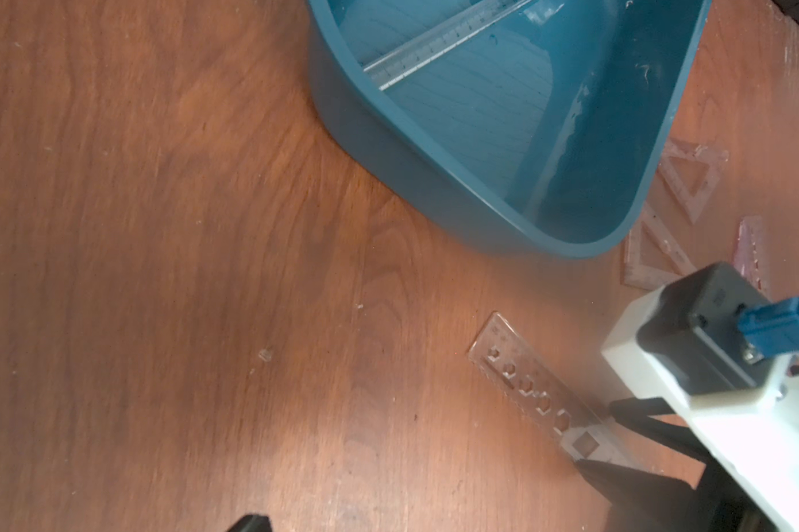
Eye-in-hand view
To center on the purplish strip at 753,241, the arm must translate right.
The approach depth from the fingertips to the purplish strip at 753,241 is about 10.5 inches.
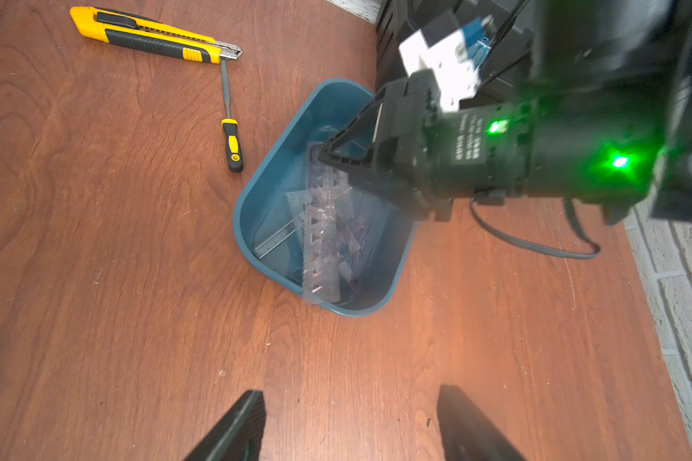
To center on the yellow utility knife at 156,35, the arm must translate left.
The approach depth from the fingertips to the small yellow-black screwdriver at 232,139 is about 10.0 inches.
